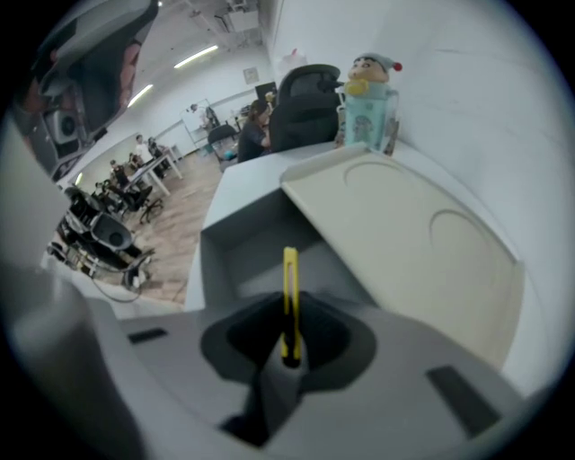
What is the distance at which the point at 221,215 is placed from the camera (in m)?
0.247

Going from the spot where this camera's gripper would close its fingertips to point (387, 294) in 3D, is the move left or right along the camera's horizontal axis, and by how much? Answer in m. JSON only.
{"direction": "right", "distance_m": 0.061}

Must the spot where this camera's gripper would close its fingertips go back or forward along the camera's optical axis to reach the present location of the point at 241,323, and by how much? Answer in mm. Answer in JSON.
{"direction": "back", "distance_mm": 44}

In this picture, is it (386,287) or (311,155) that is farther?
(311,155)

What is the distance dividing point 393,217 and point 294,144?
1.330 feet

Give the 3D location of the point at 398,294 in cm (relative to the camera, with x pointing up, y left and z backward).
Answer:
(-3.8, -6.0, -5.8)

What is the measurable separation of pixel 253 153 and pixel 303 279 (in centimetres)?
149.5

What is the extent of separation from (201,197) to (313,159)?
85.50 inches

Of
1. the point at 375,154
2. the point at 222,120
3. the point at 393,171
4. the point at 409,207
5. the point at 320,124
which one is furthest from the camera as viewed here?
the point at 222,120

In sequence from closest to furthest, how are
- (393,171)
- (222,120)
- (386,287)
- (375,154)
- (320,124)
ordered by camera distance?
(386,287)
(393,171)
(375,154)
(320,124)
(222,120)

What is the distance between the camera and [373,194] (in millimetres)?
109

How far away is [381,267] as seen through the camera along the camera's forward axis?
0.070 meters

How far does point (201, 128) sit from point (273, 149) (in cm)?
456.5

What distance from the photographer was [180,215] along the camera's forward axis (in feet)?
5.337

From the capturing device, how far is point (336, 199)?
11.3cm

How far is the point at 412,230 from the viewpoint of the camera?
0.079 meters

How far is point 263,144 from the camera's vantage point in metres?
1.125

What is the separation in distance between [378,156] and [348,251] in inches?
5.82

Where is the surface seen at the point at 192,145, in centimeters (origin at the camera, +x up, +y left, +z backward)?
(253.5, 304.9, -335.4)

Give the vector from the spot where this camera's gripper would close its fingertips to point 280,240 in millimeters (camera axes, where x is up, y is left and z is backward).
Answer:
(35, 4, -68)

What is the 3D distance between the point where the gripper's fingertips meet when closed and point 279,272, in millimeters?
42

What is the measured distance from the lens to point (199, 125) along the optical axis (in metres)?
2.910

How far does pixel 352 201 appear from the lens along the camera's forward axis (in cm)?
10.8

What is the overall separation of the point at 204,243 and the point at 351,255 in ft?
0.469

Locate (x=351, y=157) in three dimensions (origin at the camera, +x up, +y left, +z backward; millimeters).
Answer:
(88, -80, -154)

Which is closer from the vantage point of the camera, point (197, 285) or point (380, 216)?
point (380, 216)

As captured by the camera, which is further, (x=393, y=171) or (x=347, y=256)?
(x=393, y=171)
